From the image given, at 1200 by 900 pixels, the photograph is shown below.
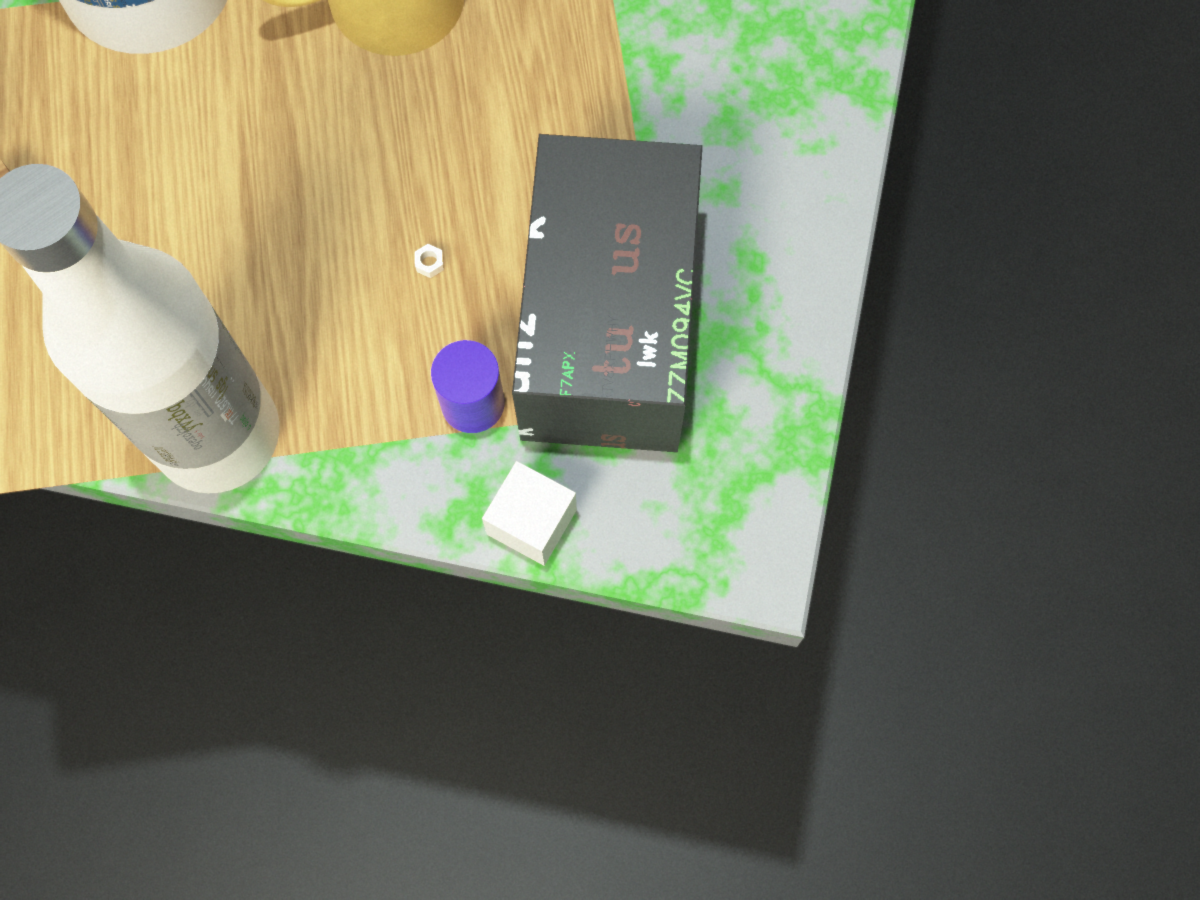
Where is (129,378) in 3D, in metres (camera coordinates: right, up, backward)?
(-0.172, 0.026, -0.544)

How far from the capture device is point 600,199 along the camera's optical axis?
649 millimetres

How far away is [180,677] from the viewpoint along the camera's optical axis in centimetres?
129.8

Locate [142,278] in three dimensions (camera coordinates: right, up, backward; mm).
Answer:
(-161, 60, -525)

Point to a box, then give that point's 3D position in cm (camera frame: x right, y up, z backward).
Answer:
(607, 293), at (0.3, 6.7, -63.6)

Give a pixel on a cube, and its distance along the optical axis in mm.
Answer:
[530,513], 648 mm

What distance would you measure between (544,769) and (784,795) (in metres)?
0.206

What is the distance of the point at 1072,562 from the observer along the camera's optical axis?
1327 mm

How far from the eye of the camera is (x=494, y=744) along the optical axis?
1.281 m

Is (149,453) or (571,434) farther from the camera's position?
(571,434)

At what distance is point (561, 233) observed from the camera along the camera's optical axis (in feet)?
2.115

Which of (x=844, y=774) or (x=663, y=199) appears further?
(x=844, y=774)

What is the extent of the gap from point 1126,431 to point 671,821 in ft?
1.789

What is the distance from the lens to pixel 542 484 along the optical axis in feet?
2.137

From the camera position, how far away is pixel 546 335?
631mm

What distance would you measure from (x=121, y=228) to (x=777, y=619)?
0.364 meters

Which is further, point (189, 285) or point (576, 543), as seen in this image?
point (576, 543)

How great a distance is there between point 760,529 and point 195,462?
0.822ft

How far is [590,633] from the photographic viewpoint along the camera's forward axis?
1.309 m
